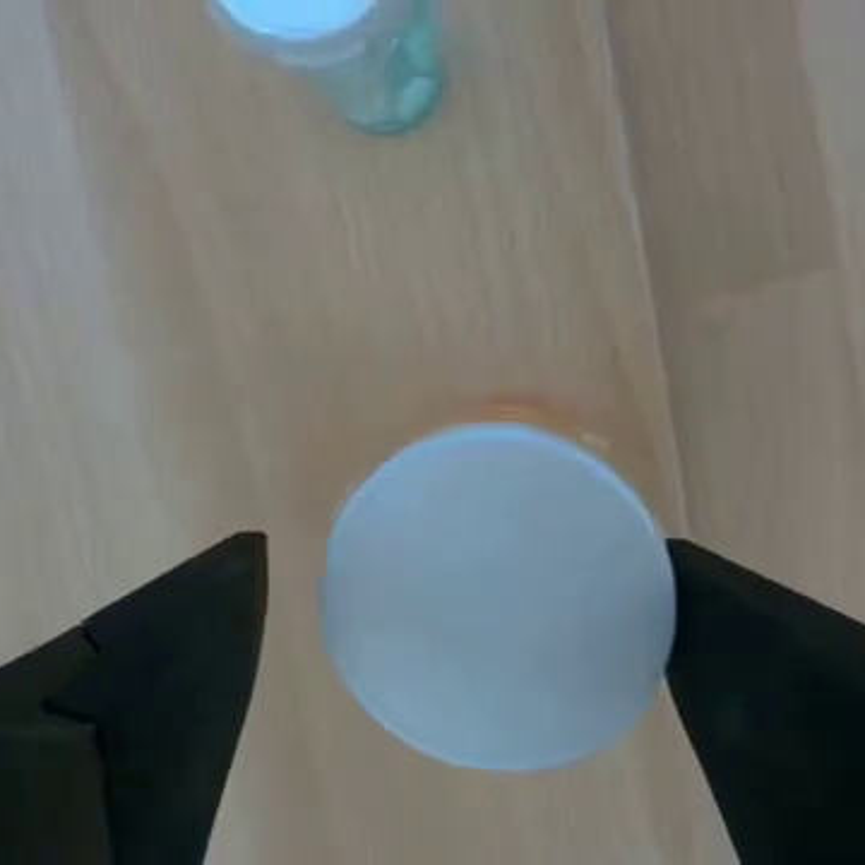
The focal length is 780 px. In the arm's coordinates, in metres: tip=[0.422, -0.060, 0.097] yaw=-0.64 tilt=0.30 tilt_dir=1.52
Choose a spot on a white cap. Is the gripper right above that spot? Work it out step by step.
White cap: pixel (498, 597)
Where the gripper would land: (462, 575)
Offset right in the image ≈ 0.006 m
Offset up in the image ≈ 0.001 m
Image right, in the arm's axes = (cos(yaw), sin(yaw)) = (cos(-0.64), sin(-0.64)) = (0.802, -0.597)
Image up, in the arm's axes = (-sin(yaw), cos(yaw)) = (0.597, 0.802)
Move = offset right * image right + offset up * image up = 0.006 * (0.802, -0.597) + 0.001 * (0.597, 0.802) = (0.005, -0.003) m
New position = tip + move = (0.422, -0.060) + (0.005, -0.003) = (0.427, -0.063) m
Distance to move = sqrt(0.005^2 + (-0.003)^2) = 0.006 m
Lined up (within 0.02 m)? 0.006 < 0.02, so yes
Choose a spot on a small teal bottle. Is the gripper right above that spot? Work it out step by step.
Small teal bottle: pixel (344, 49)
Where the gripper would land: (462, 575)
Offset right in the image ≈ -0.017 m
Offset up in the image ≈ 0.072 m
Image right, in the arm's axes = (cos(yaw), sin(yaw)) = (cos(-0.64), sin(-0.64)) = (0.802, -0.597)
Image up, in the arm's axes = (-sin(yaw), cos(yaw)) = (0.597, 0.802)
Move = offset right * image right + offset up * image up = -0.017 * (0.802, -0.597) + 0.072 * (0.597, 0.802) = (0.029, 0.068) m
New position = tip + move = (0.422, -0.060) + (0.029, 0.068) = (0.451, 0.008) m
Distance to move = sqrt(0.029^2 + 0.068^2) = 0.074 m
Lined up (within 0.02 m)? 0.074 >= 0.02, so no
